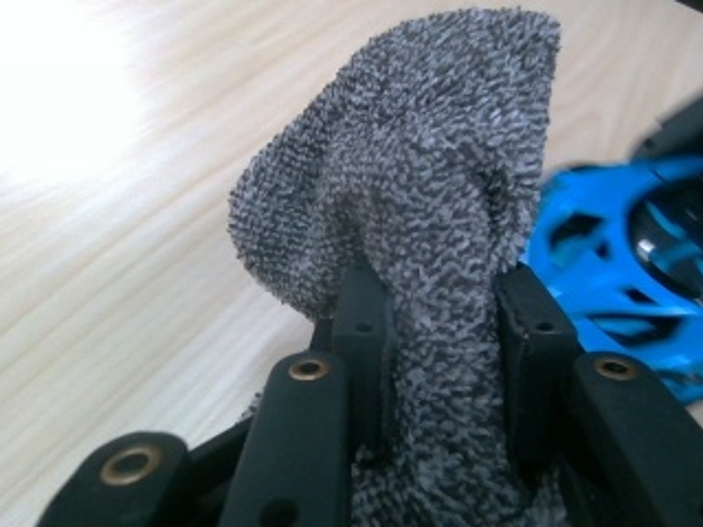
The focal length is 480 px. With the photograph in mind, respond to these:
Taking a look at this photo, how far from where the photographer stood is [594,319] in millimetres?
104

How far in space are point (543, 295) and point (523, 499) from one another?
0.034 metres

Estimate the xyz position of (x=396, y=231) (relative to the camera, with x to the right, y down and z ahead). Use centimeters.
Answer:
(0.8, -0.6, 8.8)

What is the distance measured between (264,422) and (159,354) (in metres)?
0.128

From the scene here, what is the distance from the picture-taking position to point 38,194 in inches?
8.13

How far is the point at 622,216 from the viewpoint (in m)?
0.118

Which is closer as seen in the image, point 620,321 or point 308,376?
point 308,376

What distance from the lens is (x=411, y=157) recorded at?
87 mm

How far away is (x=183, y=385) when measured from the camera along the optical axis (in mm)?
170

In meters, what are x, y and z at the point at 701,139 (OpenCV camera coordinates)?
(0.108, -0.038, 0.138)

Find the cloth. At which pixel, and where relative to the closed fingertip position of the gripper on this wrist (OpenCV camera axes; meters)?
(418, 165), offset (-0.006, -0.025, -0.026)

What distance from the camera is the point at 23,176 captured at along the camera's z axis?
0.210m

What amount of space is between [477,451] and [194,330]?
13.1 centimetres

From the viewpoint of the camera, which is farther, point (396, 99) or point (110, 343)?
point (110, 343)

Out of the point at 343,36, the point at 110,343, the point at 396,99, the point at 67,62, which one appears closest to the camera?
the point at 396,99

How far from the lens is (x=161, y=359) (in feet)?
0.572

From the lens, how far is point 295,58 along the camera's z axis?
0.888ft
